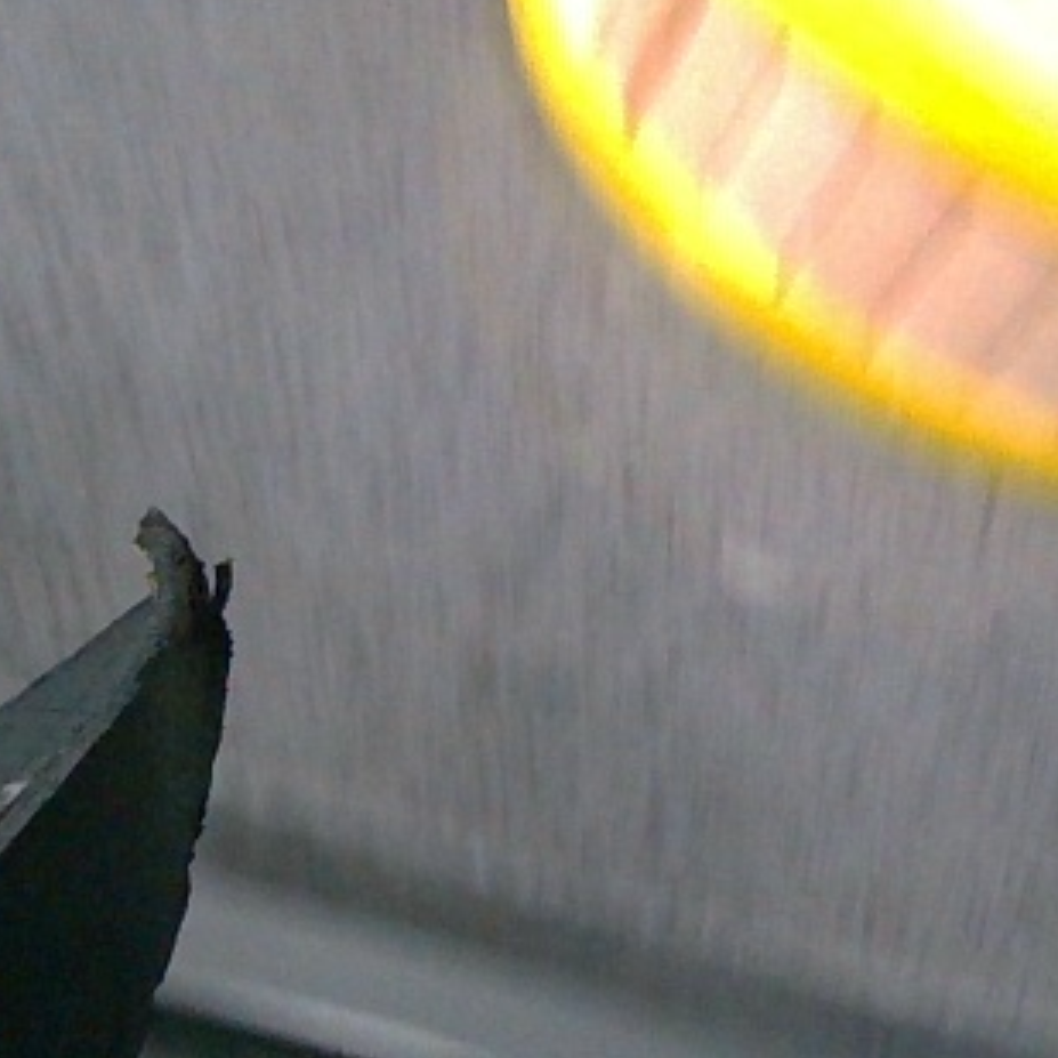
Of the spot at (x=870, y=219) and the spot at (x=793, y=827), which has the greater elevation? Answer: spot at (x=870, y=219)
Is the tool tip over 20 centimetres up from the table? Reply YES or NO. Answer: NO
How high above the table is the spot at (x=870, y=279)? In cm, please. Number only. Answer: 3.6
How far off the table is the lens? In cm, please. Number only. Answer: 19.3
